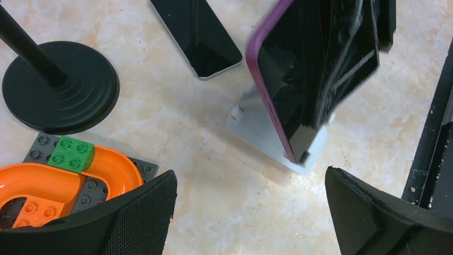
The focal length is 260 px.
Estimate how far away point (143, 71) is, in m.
0.322
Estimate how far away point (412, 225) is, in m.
0.072
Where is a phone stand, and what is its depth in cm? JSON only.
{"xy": [249, 123], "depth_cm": 29.8}
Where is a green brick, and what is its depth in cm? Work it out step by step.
Position in the image: (72, 157)
Opposite edges: (68, 170), (76, 139)
Span in pixels = sqrt((76 - 68)^2 + (170 - 139)^2) = 32 px
Real span: about 3.1 cm
Distance = focal length * real span / span in pixels = 260 * 3.1 / 32 = 25.2 cm
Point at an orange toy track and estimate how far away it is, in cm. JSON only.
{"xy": [42, 183], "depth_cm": 24.1}
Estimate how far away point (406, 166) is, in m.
0.365
